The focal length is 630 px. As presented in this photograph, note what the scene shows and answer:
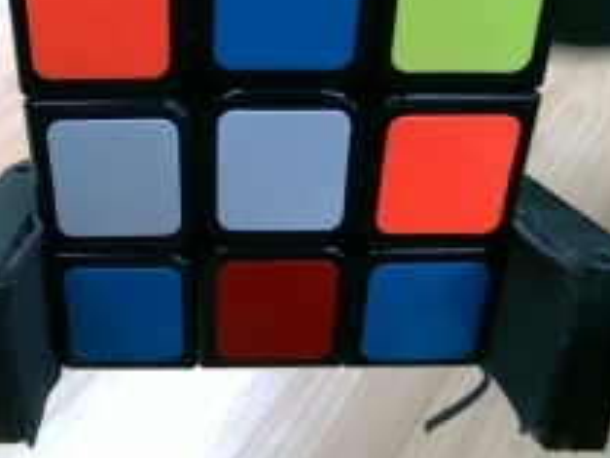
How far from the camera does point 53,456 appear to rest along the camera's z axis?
0.564ft

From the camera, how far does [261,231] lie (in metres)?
0.08

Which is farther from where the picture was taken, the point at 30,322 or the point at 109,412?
the point at 109,412

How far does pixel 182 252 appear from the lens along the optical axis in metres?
0.08

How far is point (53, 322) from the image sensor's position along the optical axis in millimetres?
85

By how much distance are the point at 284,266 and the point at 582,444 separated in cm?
4.2

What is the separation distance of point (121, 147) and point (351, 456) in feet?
0.47

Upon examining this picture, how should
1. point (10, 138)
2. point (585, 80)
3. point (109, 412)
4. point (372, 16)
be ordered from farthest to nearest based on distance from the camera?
point (585, 80) > point (10, 138) > point (109, 412) > point (372, 16)

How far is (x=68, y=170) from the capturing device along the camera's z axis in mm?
76

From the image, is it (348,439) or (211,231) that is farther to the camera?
(348,439)

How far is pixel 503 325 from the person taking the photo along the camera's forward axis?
93 mm

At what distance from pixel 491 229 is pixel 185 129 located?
0.04 m

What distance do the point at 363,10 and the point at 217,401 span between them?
5.91 inches

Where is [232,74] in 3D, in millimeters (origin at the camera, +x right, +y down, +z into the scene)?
(-9, -18, 74)

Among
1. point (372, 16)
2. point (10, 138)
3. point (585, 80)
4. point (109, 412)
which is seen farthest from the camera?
point (585, 80)

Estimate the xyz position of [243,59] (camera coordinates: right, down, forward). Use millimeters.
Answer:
(-7, -20, 73)

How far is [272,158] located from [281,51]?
0.044 ft

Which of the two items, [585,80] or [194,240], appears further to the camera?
[585,80]

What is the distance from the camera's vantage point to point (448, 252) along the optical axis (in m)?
0.09

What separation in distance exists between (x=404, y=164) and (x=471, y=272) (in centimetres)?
1.9

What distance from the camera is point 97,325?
0.09 metres

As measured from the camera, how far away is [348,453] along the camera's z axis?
0.19m

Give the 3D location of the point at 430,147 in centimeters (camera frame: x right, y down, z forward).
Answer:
(1.5, -1.0, 8.1)
